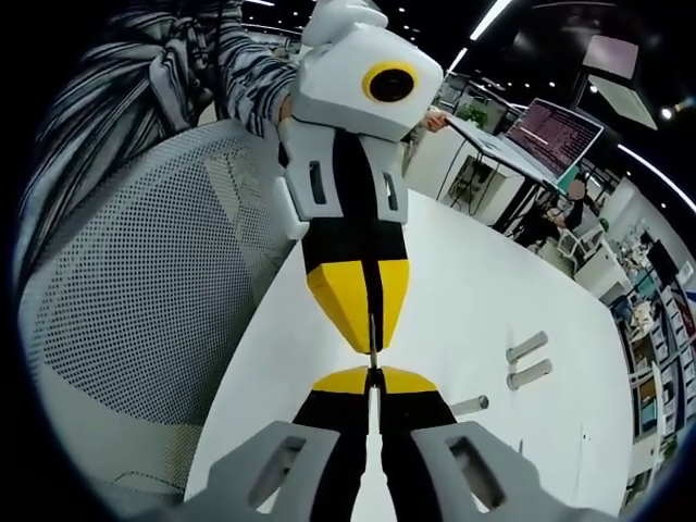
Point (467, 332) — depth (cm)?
27.2 cm

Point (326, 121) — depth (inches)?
4.2 in

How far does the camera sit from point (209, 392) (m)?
0.178 m

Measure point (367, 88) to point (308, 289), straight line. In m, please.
0.207 m

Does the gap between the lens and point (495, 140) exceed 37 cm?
Yes

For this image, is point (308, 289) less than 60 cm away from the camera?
Yes

